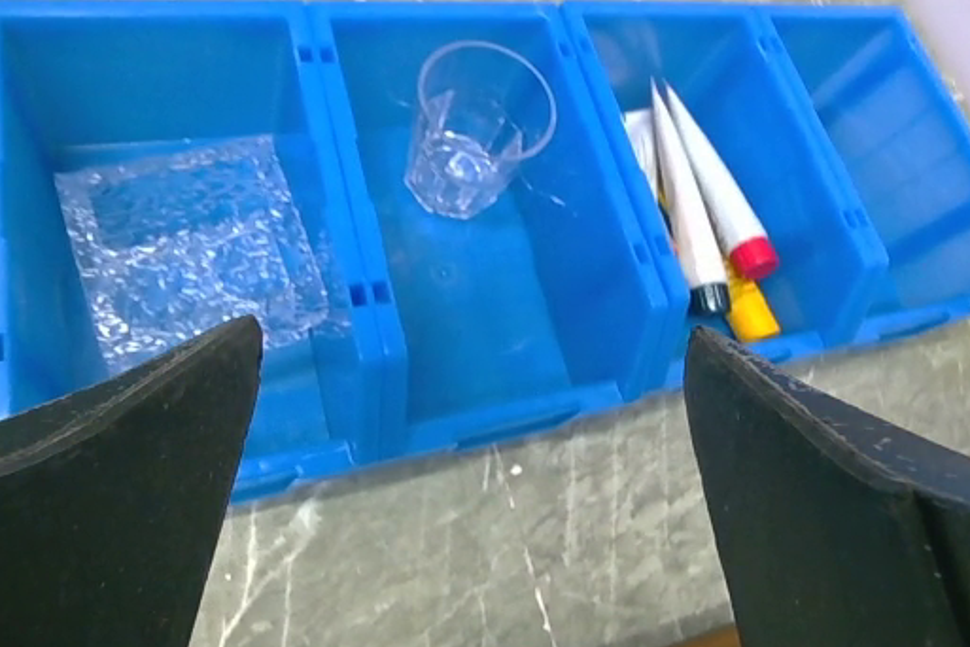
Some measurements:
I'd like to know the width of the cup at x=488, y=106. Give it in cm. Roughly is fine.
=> I'd put it at 8 centimeters.
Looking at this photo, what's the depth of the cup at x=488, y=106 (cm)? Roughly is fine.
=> It's about 49 centimeters away.
